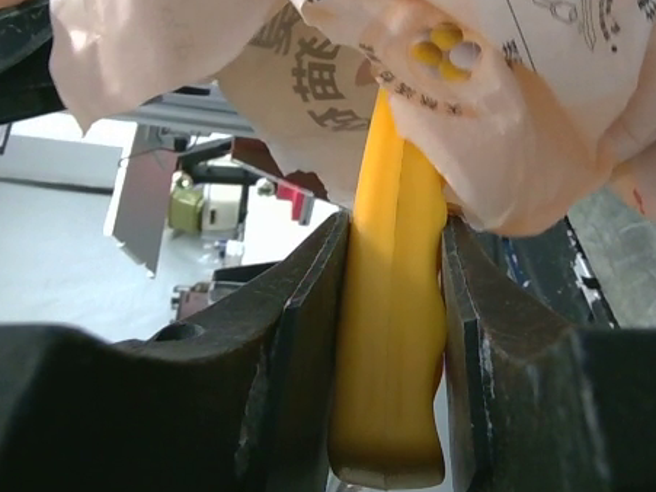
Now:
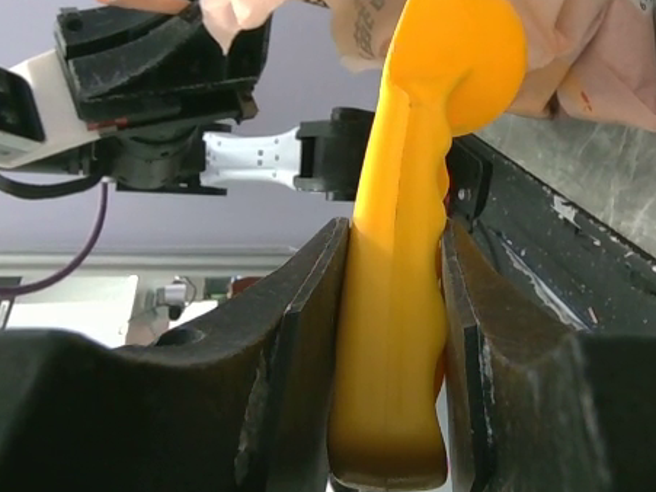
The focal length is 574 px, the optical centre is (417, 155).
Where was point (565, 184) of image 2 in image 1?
[594, 250]
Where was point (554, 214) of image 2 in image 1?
[572, 276]
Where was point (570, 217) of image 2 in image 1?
[589, 298]
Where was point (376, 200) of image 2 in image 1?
moved
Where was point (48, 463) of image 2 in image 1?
on the gripper
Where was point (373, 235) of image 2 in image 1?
moved
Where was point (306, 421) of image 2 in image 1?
on the gripper
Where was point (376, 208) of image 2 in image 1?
moved
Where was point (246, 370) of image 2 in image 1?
on the gripper
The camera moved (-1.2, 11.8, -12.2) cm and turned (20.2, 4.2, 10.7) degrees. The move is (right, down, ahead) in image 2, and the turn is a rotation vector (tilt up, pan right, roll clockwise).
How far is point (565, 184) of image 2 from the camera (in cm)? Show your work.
Same point in image 1: (594, 250)
Lens distortion: small
With the camera's turn undone = (594, 250) rotated by (-20.2, -4.2, -10.7) degrees = (603, 438)
Parallax in y = 438 - 184 = 254 px
Pixels from centre = 438 - 155 = 283 px
Depth = (focal length × move down - pixels from centre × move ahead) / parallax = (574 × 11.8 - 283 × (-12.2)) / 254 = (6773.2 - (-3452.6)) / 254 = 10225.8 / 254 = 40.3 cm
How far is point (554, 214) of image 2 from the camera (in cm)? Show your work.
Same point in image 1: (572, 276)
Lens distortion: small
With the camera's turn undone = (572, 276) rotated by (-20.2, -4.2, -10.7) degrees = (588, 475)
Parallax in y = 475 - 214 = 261 px
Pixels from centre = 475 - 155 = 320 px
Depth = (focal length × move down - pixels from centre × move ahead) / parallax = (574 × 11.8 - 320 × (-12.2)) / 261 = (6773.2 - (-3904)) / 261 = 10677.2 / 261 = 40.9 cm
